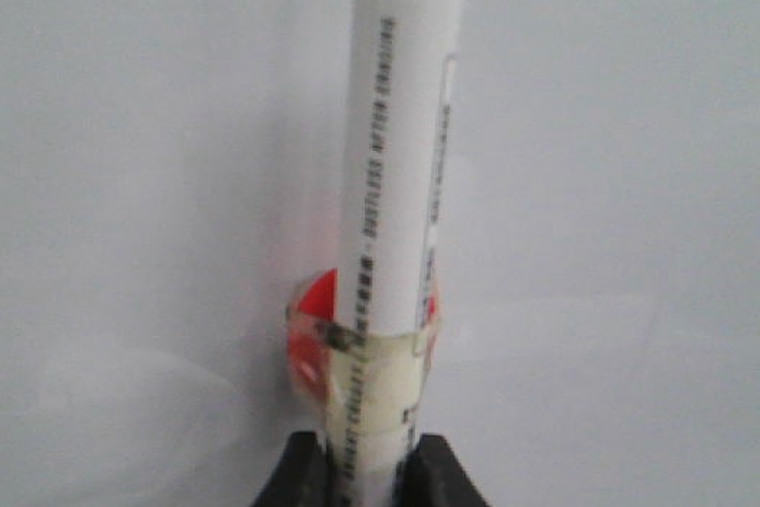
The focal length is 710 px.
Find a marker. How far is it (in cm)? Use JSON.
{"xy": [405, 7], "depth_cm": 9.0}
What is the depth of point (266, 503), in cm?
8.9
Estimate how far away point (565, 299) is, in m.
0.174
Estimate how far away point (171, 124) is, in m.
0.132
